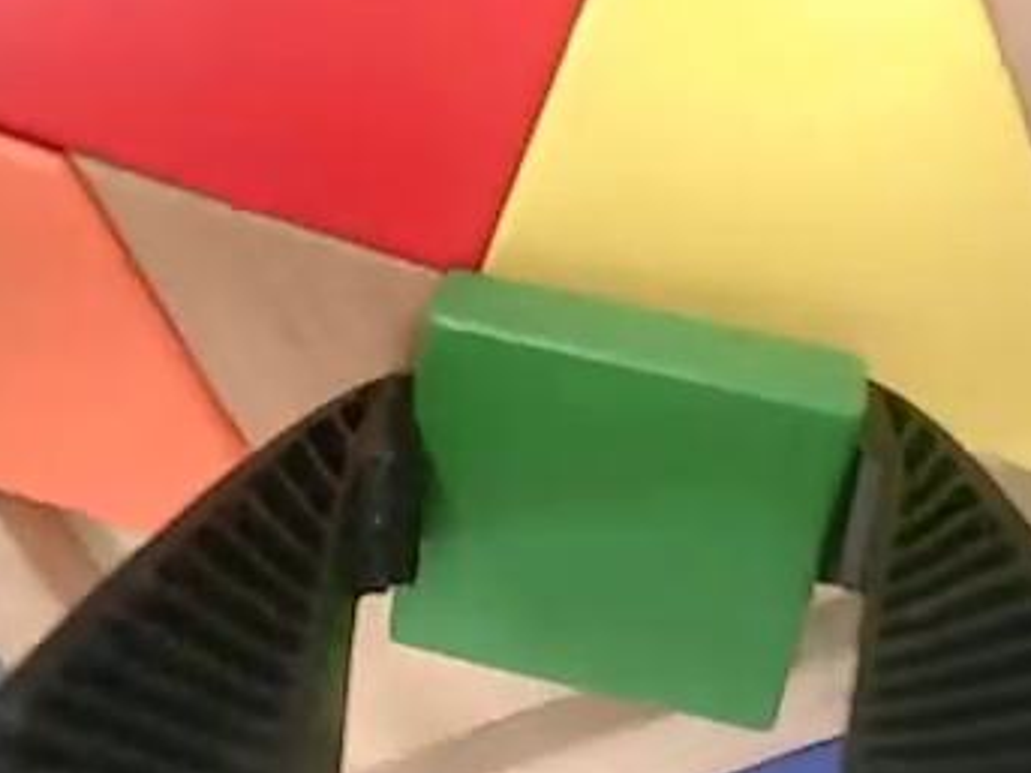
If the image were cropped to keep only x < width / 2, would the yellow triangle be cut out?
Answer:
yes
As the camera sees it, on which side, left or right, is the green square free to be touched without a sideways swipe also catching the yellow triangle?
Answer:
left
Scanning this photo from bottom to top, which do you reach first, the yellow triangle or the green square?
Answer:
the green square
